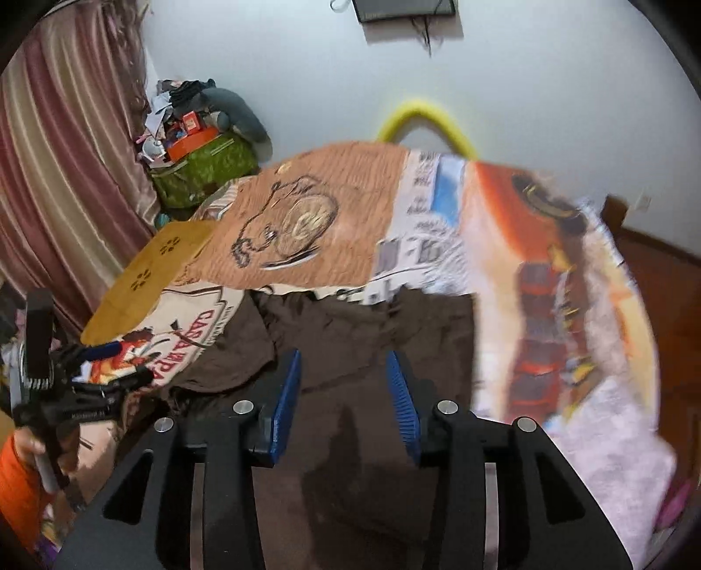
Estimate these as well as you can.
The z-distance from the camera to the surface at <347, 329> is 259 mm.
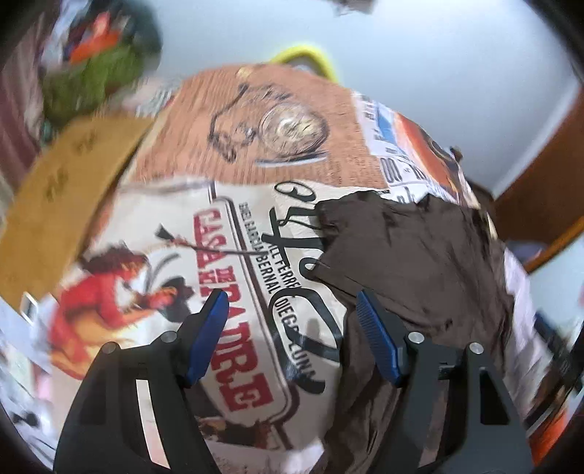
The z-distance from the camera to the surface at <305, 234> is 259 mm.
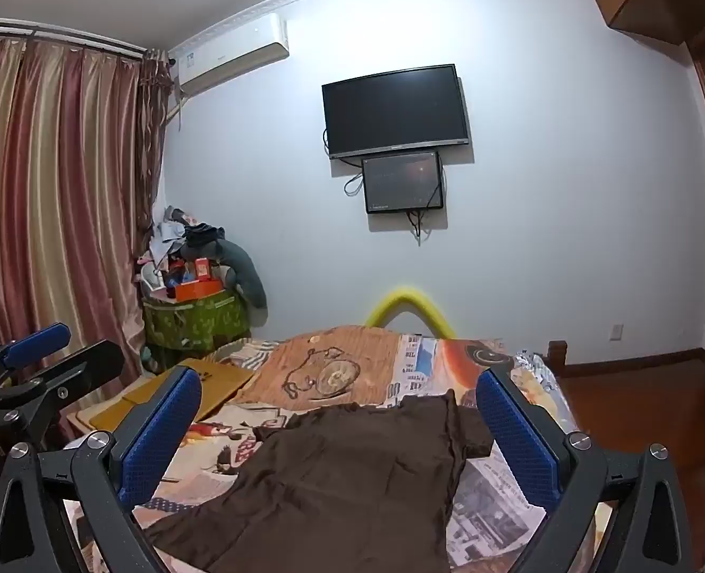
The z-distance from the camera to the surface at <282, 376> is 919 mm.
